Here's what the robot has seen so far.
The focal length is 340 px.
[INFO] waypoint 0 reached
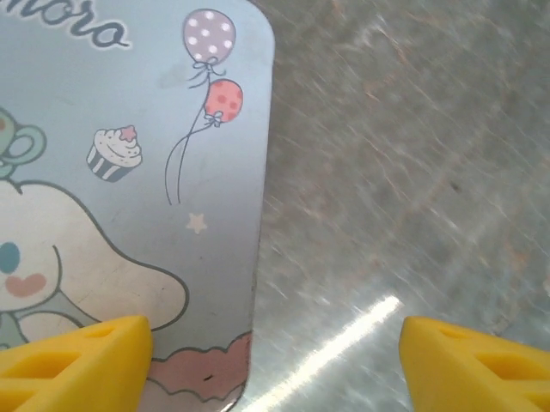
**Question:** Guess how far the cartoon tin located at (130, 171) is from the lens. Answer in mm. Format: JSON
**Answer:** {"answer_mm": 94}

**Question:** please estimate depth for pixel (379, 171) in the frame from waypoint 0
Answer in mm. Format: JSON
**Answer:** {"answer_mm": 191}

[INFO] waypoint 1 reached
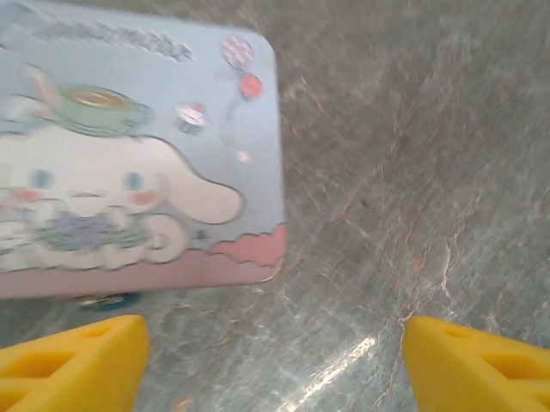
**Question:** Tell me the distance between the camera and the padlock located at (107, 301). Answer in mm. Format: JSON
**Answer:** {"answer_mm": 198}

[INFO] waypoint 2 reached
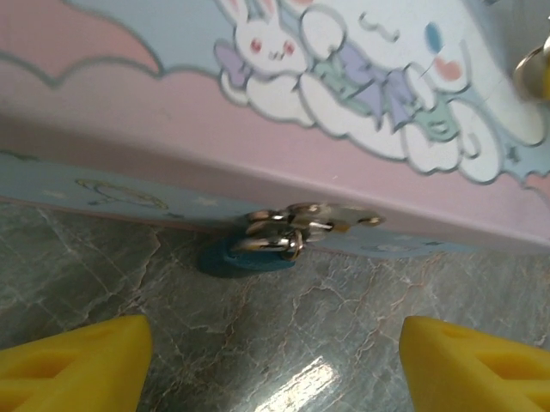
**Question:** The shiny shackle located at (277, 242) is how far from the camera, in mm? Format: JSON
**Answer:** {"answer_mm": 87}

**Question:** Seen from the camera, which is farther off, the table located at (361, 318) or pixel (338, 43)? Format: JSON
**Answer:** {"answer": "table located at (361, 318)"}

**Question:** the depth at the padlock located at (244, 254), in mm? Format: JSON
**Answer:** {"answer_mm": 96}

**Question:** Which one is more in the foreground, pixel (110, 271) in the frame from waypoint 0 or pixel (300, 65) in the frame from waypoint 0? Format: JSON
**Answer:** {"answer": "pixel (110, 271) in the frame from waypoint 0"}

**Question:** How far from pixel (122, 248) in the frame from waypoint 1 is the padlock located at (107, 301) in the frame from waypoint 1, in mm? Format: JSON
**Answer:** {"answer_mm": 81}

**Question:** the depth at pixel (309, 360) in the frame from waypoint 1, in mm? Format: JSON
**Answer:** {"answer_mm": 222}

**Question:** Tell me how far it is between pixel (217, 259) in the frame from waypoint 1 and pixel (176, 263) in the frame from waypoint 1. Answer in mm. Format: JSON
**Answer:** {"answer_mm": 17}

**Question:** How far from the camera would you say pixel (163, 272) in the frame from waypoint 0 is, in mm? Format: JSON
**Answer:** {"answer_mm": 95}

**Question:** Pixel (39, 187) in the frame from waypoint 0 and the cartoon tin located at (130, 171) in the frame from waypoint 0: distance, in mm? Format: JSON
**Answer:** {"answer_mm": 23}

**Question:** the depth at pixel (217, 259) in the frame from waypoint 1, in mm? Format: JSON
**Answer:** {"answer_mm": 146}

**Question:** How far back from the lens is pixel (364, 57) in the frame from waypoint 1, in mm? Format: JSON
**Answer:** {"answer_mm": 287}

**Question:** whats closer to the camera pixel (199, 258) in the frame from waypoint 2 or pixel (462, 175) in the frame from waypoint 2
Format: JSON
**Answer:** {"answer": "pixel (462, 175) in the frame from waypoint 2"}

